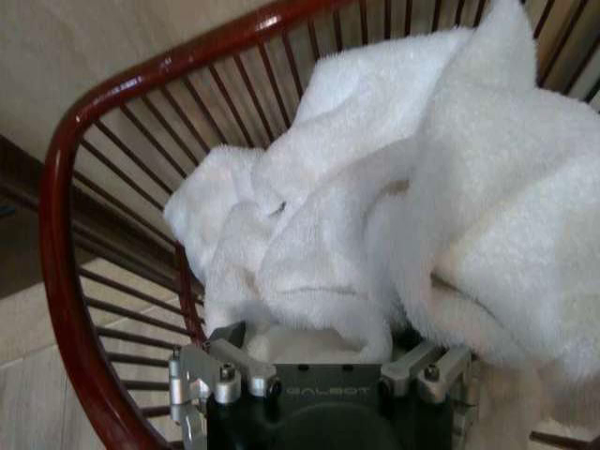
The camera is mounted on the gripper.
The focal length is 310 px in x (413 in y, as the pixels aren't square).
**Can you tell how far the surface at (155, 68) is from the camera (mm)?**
214 mm

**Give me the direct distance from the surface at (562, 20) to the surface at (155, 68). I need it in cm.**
32.0 cm

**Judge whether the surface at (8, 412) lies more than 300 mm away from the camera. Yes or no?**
yes

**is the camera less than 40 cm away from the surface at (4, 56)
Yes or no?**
yes

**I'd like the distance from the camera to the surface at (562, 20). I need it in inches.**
9.6 in

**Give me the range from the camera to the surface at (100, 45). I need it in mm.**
214 mm

